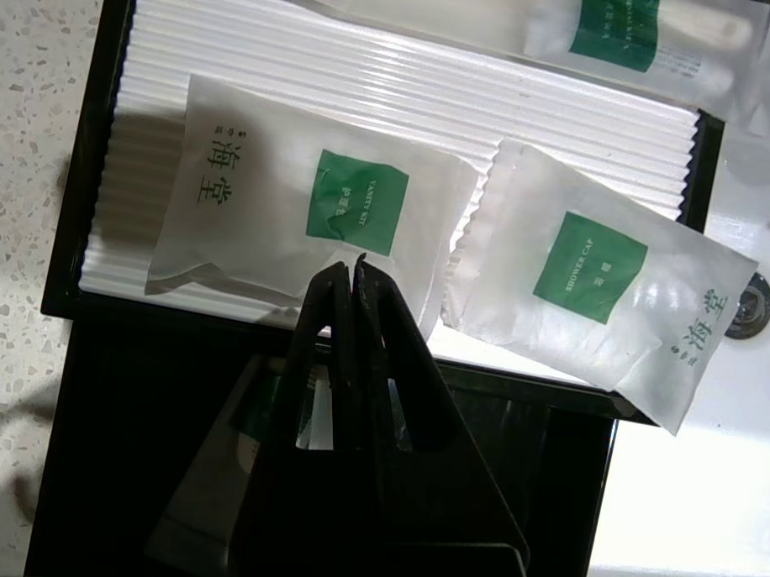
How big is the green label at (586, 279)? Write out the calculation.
Real size ≈ 3.0 cm
Edges: (573, 312), (609, 227)
Apparent size = √((609 − 573)² + (312 − 227)²) = 92 px
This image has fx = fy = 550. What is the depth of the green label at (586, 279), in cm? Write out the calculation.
Depth = focal length × real size / apparent size = 550 × 3.0 / 92 = 17.9 cm
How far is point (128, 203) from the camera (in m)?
0.182
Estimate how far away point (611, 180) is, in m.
0.192
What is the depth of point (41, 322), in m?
0.230
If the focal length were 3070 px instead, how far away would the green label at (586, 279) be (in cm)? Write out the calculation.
Depth = focal length × real size / apparent size = 3070 × 3.0 / 92 = 100.1 cm
